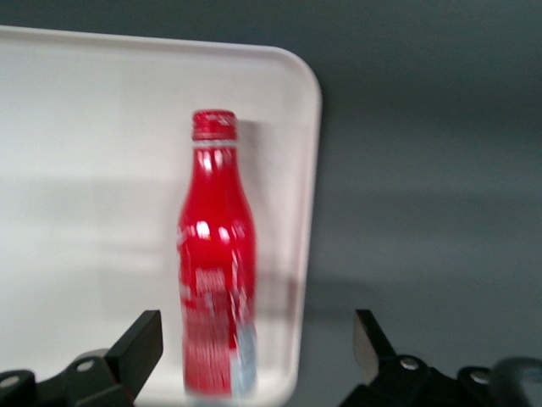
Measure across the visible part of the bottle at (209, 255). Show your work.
Physical size ≈ 4.7 cm
Opposite edges: (179, 255), (256, 255)
Size in pixels = 256 - 179 = 77 px
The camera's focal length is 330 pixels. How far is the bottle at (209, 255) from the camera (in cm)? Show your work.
Depth = focal length · physical size / size in pixels = 330 · 4.7 / 77 = 20.1 cm
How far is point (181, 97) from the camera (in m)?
0.234
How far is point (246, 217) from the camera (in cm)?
20.6
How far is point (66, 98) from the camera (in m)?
0.233
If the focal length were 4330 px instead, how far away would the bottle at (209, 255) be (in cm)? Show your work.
Depth = focal length · physical size / size in pixels = 4330 · 4.7 / 77 = 264.3 cm
